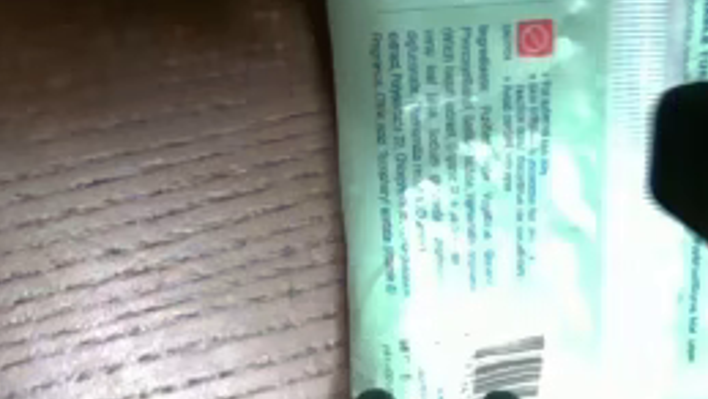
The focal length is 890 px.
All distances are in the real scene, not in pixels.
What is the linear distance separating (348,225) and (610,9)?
0.049m

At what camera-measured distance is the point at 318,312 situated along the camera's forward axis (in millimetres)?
151

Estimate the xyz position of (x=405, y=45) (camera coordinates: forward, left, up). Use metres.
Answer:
(0.118, -0.007, 0.021)

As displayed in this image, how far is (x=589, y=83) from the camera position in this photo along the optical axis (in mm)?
125

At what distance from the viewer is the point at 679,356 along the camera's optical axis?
146 mm

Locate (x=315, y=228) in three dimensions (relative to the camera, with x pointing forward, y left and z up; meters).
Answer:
(0.145, 0.006, -0.004)

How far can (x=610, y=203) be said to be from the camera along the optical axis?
0.133 meters

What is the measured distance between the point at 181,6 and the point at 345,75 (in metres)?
0.027

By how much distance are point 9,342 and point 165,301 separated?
2.3cm

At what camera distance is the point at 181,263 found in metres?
0.142

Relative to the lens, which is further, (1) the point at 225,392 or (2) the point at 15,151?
(1) the point at 225,392

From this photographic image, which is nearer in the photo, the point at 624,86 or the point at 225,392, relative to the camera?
the point at 624,86

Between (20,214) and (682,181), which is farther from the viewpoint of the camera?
(20,214)

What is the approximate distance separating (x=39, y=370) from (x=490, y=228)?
2.86 inches

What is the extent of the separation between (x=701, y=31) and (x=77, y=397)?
0.111 meters

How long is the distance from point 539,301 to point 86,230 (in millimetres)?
69

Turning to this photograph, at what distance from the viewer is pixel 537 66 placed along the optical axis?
0.400 ft

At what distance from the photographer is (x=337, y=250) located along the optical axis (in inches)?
5.82

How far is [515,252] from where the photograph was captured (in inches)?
5.21

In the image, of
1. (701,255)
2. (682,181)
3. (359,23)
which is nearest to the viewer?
(682,181)

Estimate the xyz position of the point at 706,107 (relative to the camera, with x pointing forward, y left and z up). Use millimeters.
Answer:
(80, -33, 8)

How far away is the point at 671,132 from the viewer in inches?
3.29

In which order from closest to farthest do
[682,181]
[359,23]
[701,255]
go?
[682,181]
[359,23]
[701,255]
